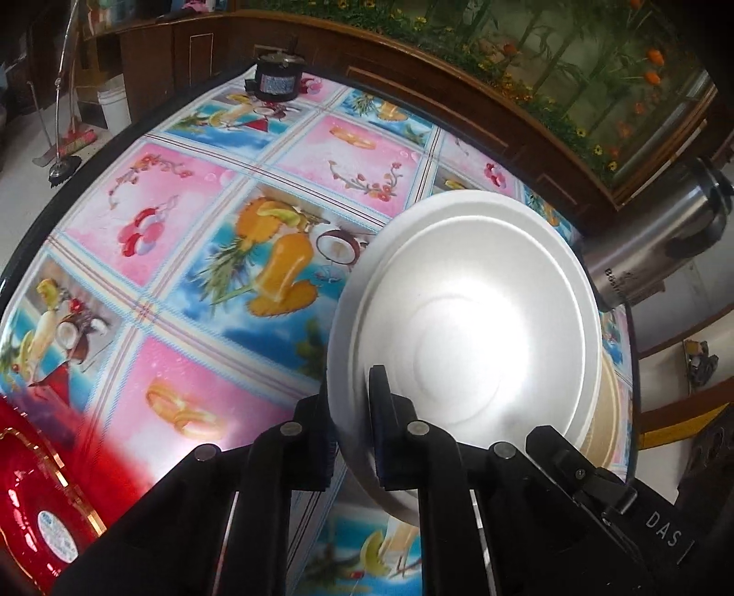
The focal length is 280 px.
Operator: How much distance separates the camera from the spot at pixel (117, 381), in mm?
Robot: about 127 millimeters
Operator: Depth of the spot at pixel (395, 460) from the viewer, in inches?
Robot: about 2.7 inches
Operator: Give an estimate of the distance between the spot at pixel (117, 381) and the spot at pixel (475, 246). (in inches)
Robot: about 9.1 inches
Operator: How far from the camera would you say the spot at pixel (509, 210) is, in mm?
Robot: about 125 millimeters
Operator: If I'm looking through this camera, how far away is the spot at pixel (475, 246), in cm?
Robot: about 14.5 centimeters
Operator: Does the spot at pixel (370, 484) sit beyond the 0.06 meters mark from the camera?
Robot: yes
